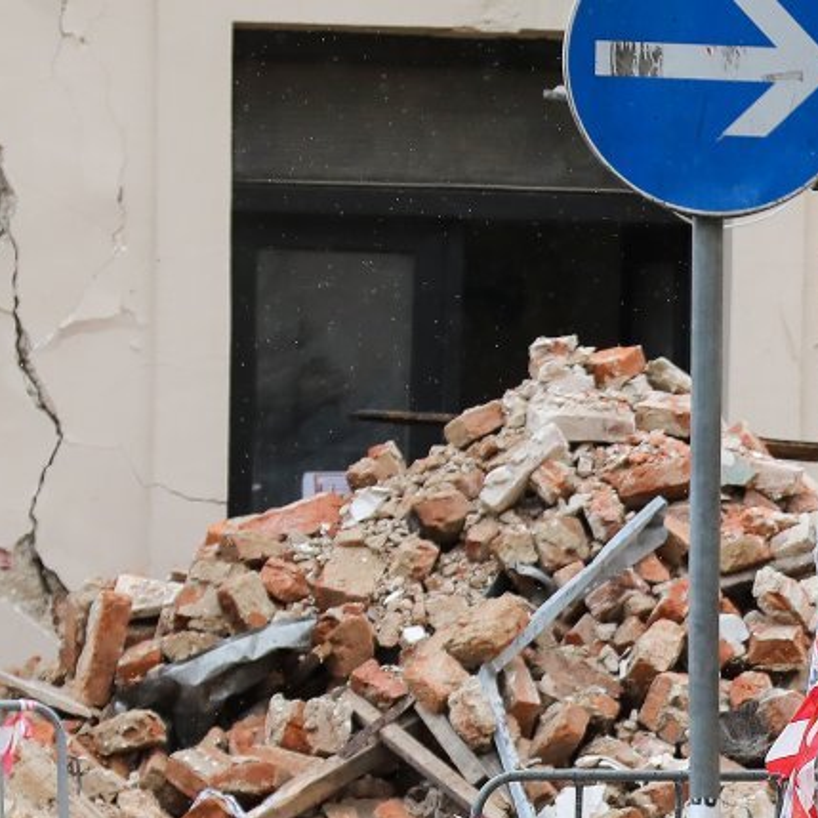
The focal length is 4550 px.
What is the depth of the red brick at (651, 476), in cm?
1825.0
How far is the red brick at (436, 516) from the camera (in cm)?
1851.6
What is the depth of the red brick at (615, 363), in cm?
2017.2
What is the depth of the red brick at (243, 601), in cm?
1793.7
